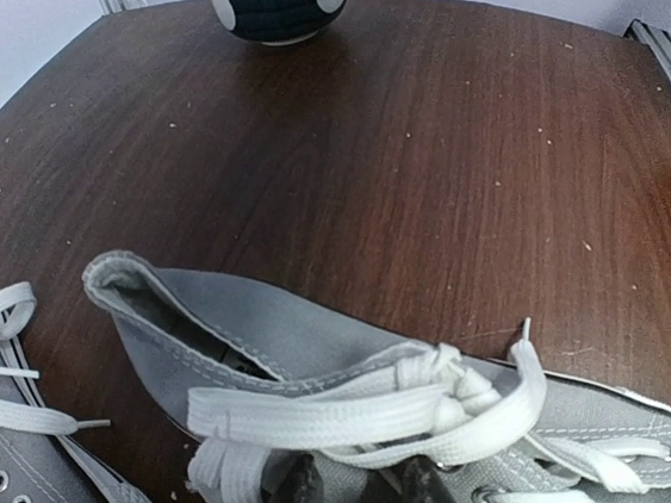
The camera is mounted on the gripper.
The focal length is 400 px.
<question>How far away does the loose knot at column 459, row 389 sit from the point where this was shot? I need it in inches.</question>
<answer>3.5 in</answer>
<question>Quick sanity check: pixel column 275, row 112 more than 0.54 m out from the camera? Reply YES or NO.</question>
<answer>NO</answer>
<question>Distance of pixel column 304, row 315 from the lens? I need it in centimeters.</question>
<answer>13.2 cm</answer>
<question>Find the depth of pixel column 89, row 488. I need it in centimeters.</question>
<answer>10.6 cm</answer>
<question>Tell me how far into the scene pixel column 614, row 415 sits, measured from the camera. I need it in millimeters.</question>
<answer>99 mm</answer>
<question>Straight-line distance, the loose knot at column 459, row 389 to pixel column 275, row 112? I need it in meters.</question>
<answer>0.215 m</answer>
